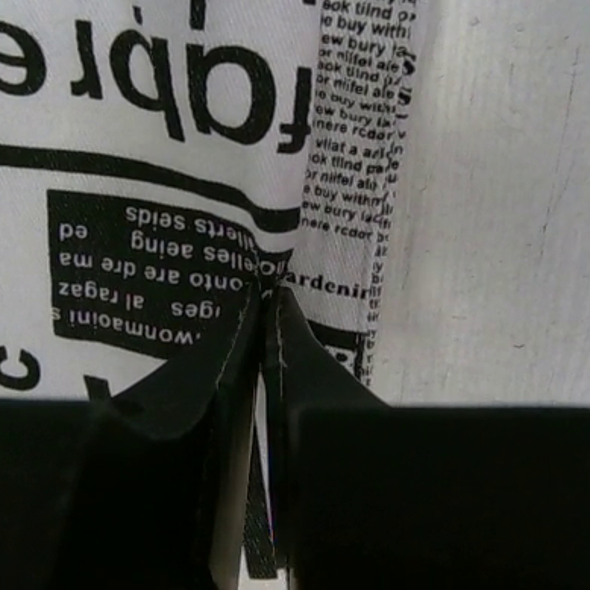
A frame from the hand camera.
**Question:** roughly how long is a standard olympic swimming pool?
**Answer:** an olympic swimming pool is 50 metres long.

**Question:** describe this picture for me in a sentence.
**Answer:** a dark two-fingered gripper is at a white cloth covered in black newspaper-style lettering, with a pale, scuffed surface on the right.

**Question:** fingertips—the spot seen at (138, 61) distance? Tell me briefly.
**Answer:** Close to 6 cm.

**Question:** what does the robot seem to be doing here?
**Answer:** it seems to be gripping or handling a piece of printed fabric on a pale surface.

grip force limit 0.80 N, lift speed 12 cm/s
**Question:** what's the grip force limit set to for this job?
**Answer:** the grip force limit is 0.80 N.

